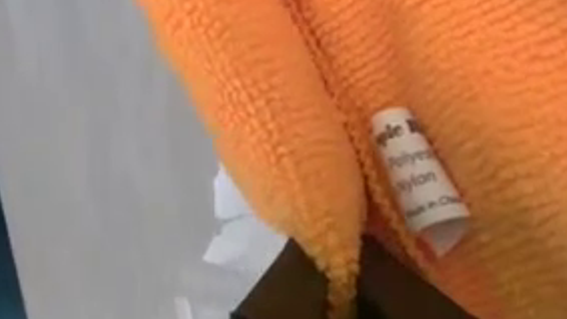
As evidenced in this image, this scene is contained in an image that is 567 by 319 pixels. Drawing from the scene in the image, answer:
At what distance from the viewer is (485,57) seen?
97 millimetres

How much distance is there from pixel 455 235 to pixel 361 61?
33 millimetres

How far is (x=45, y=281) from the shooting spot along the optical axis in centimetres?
26.5

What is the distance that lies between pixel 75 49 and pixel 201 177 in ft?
0.236

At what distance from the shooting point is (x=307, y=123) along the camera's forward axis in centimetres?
10.2

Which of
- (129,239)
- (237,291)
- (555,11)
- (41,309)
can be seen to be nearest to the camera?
(555,11)

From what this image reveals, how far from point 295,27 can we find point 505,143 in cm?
4.0

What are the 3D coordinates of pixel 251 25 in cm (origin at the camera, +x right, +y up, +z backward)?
(-0.5, 2.2, -10.8)

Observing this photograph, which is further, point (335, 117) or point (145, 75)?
point (145, 75)

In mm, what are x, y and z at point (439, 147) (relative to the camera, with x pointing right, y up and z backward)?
(25, 2, -105)

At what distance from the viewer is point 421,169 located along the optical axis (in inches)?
4.12

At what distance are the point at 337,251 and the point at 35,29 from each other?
0.174 meters

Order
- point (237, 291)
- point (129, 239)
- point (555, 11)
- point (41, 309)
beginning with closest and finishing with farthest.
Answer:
point (555, 11) → point (237, 291) → point (129, 239) → point (41, 309)

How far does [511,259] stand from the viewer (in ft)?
0.325

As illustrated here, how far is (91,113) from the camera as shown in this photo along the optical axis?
20.9 cm

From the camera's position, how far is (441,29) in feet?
0.333

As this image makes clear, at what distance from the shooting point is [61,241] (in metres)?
0.246

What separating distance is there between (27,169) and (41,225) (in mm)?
23

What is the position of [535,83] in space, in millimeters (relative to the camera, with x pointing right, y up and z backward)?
(36, 11, -93)

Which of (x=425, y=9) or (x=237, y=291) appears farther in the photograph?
(x=237, y=291)

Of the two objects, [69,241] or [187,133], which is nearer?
[187,133]

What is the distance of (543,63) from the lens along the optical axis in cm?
9.2

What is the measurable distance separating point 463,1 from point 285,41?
2.9cm
